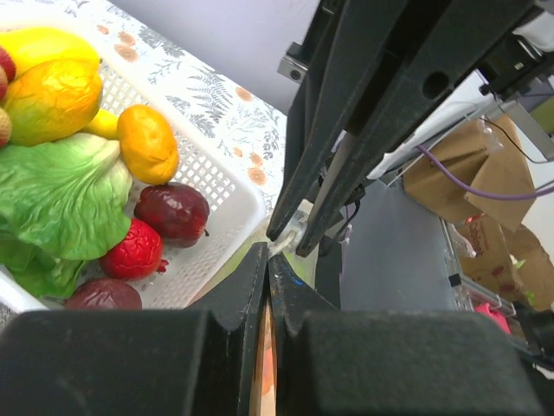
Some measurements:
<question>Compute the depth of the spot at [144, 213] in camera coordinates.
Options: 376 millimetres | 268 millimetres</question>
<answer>376 millimetres</answer>
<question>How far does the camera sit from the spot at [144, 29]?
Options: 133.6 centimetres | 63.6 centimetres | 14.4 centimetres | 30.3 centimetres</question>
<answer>63.6 centimetres</answer>
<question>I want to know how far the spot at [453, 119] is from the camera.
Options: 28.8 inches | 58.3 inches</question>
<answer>28.8 inches</answer>
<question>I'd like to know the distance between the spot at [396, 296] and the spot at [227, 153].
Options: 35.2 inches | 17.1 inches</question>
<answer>17.1 inches</answer>
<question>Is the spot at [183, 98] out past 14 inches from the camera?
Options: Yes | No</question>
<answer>Yes</answer>
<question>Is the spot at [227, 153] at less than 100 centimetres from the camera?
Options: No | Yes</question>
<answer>Yes</answer>
